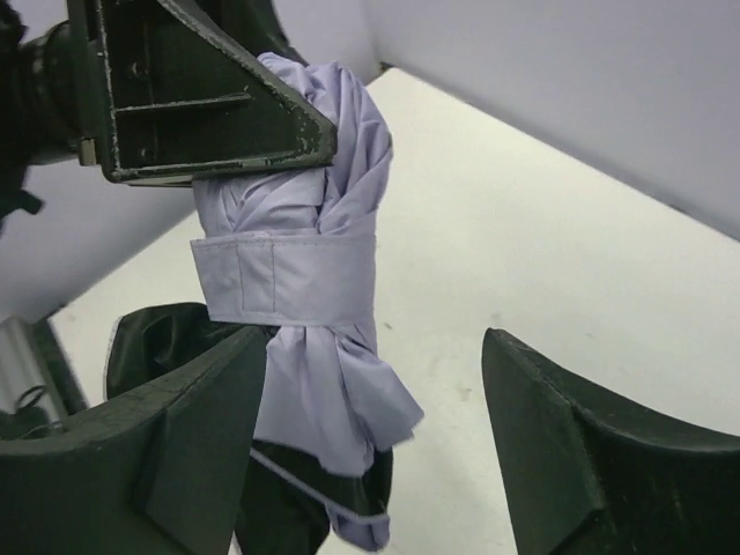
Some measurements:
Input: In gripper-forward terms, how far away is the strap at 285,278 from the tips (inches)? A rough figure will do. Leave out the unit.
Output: 1
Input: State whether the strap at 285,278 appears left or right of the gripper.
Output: left
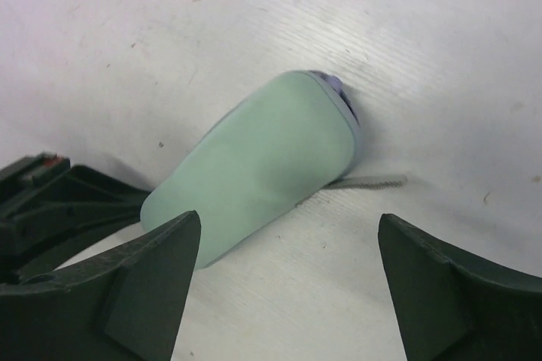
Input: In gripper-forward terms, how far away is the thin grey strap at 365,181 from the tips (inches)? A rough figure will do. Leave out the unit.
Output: 3
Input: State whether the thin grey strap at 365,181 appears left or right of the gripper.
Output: right
